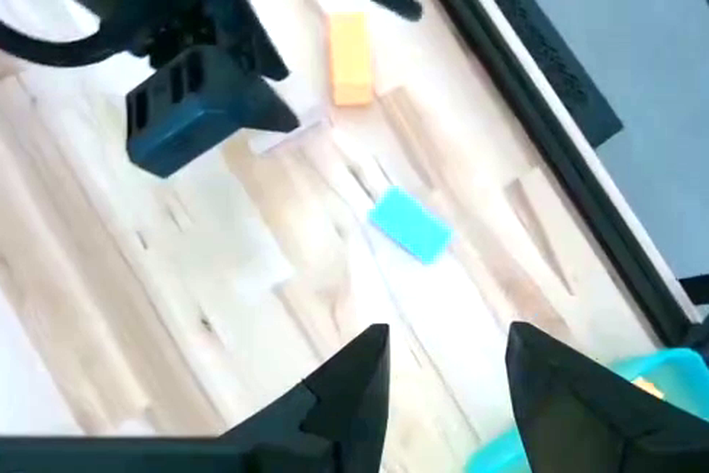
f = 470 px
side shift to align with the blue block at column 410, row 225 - 0.006 m to the left.
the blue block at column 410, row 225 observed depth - 0.362 m.
